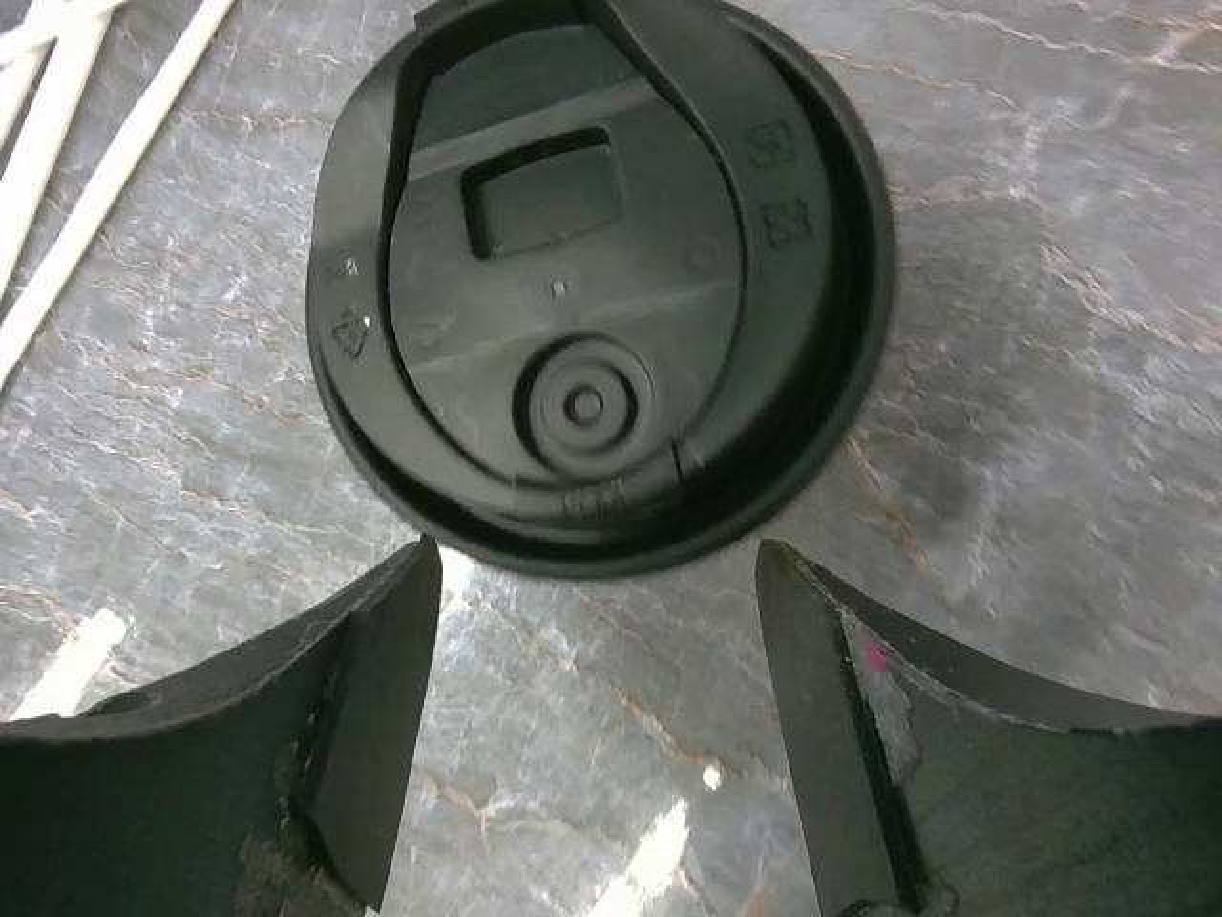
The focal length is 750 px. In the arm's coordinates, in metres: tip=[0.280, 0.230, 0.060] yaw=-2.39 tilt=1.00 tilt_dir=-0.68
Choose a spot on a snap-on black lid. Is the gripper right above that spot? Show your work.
Snap-on black lid: pixel (604, 249)
Where the gripper would land: (598, 564)
Offset right in the image ≈ 0.015 m
Offset up in the image ≈ 0.041 m
Image right, in the arm's axes = (cos(yaw), sin(yaw)) = (cos(-2.39), sin(-2.39)) = (-0.731, -0.683)
Image up, in the arm's axes = (-sin(yaw), cos(yaw)) = (0.683, -0.731)
Move = offset right × image right + offset up × image up = 0.015 × (-0.731, -0.683) + 0.041 × (0.683, -0.731) = (0.017, -0.040) m
Target = tip + move = (0.280, 0.230) + (0.017, -0.040) = (0.297, 0.190) m
Distance to move = √(0.017² + (-0.040)²) = 0.043 m
Lined up (within 0.02 m)? 0.043 ≥ 0.02, so no
